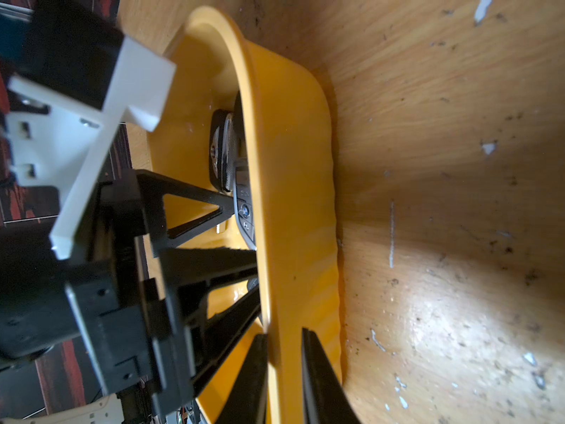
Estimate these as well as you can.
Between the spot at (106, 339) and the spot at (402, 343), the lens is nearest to the spot at (106, 339).
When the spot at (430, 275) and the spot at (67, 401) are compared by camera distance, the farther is the spot at (67, 401).
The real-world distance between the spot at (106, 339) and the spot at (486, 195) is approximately 6.2 inches.
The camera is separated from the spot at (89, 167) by 3.7 inches.
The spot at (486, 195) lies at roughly 3.5 inches from the camera.
